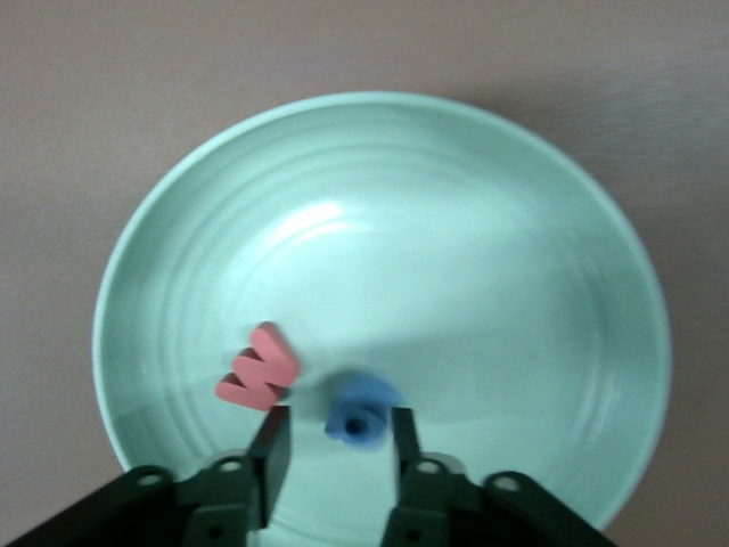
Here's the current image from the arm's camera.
Compared with the jaws, the green plate at (477, 205) is off to the right.
